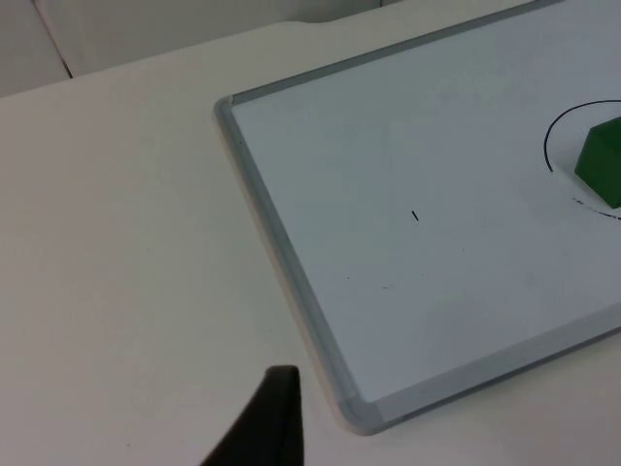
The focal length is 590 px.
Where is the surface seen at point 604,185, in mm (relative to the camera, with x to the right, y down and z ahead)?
(235, -47, 487)

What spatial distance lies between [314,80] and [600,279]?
356 millimetres

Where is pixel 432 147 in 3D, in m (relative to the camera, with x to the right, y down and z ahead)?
(0.110, -0.091, 0.559)

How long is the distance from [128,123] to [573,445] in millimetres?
512

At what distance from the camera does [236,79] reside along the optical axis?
0.670 metres

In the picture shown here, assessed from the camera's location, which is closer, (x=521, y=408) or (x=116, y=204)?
(x=521, y=408)

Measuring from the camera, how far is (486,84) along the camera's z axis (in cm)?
60.9

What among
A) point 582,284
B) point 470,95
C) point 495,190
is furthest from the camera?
point 470,95

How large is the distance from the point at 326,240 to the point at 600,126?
0.236 meters

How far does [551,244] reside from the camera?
1.551ft

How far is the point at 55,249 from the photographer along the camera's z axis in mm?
529

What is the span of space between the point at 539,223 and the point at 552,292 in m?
0.067

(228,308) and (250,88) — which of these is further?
(250,88)

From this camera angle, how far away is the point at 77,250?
1.724 ft

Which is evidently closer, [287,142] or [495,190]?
[495,190]

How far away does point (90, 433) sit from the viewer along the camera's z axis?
1.357 ft

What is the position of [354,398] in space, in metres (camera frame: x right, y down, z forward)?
(0.027, 0.106, 0.408)

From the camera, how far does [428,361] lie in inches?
16.51

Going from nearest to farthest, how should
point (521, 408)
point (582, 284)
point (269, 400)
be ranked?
point (269, 400) → point (521, 408) → point (582, 284)

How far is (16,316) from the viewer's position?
0.485 metres

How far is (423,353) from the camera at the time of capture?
0.424 metres

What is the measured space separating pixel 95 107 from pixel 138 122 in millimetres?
63

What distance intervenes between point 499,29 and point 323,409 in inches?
18.99
